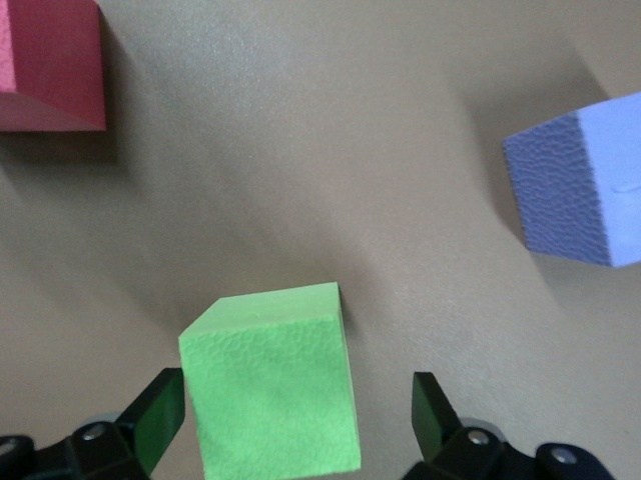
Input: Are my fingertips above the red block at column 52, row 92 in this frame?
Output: no
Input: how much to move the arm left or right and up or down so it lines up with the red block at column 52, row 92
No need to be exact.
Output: left by 90 millimeters, then up by 120 millimeters
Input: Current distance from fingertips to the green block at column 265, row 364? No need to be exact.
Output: around 36 millimeters
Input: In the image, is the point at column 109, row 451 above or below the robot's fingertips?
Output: below
